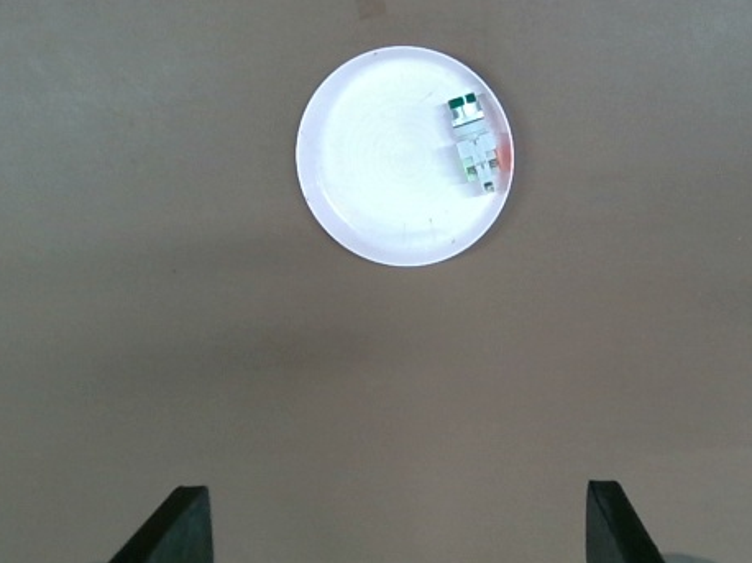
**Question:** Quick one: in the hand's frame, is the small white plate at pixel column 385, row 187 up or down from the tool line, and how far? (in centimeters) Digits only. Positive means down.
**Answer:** -8.7

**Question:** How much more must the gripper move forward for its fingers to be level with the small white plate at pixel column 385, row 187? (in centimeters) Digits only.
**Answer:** 40.2

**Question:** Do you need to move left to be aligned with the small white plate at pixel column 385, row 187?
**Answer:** yes

